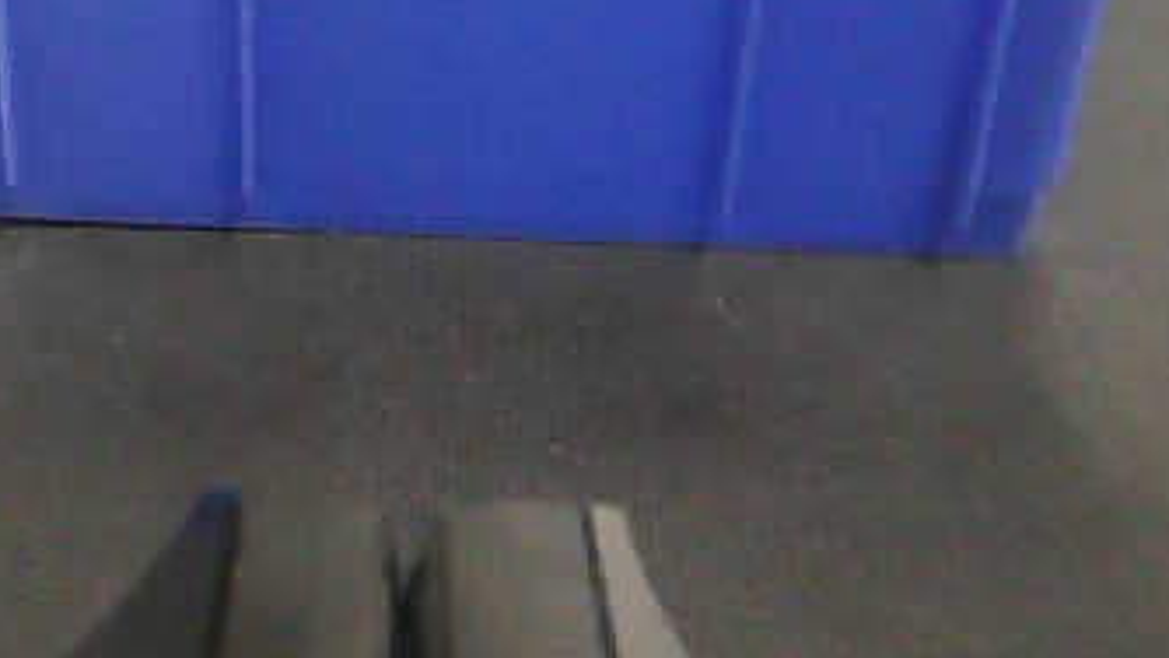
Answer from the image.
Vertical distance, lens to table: 207 mm
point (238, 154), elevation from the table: 29 mm
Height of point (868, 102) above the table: 51 mm
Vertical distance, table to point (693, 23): 72 mm
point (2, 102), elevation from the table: 44 mm
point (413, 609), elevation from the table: 146 mm
